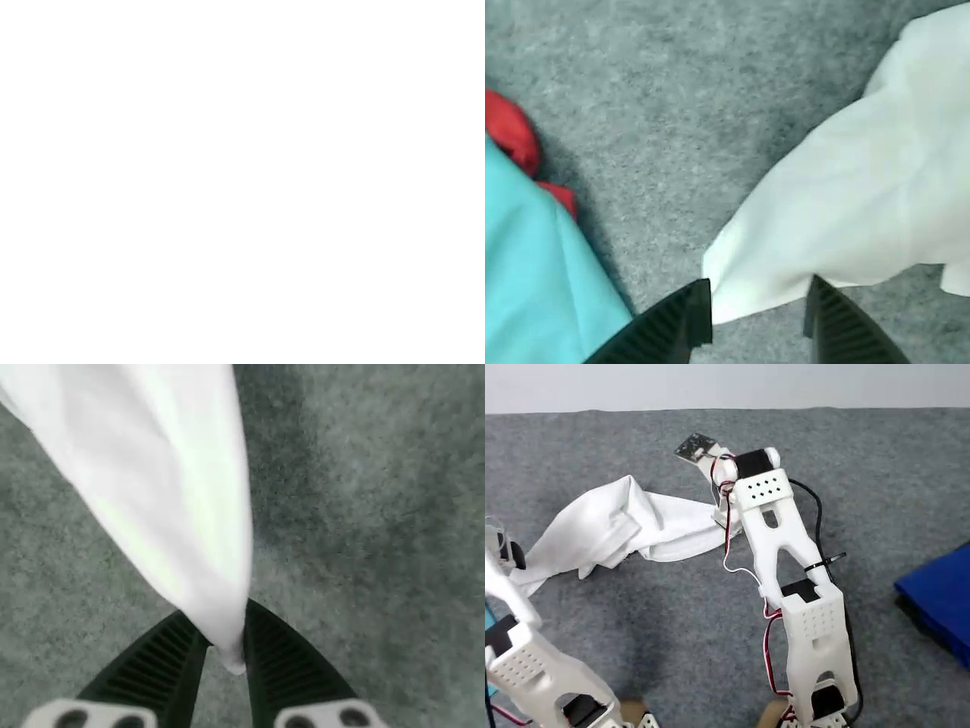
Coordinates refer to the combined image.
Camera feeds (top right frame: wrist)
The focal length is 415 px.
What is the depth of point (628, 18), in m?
0.160
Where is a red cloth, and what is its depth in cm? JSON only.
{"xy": [501, 128], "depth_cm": 16.2}
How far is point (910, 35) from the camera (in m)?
0.148
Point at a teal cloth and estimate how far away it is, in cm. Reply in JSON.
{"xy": [507, 275], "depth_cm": 16.3}
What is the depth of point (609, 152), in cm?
17.3
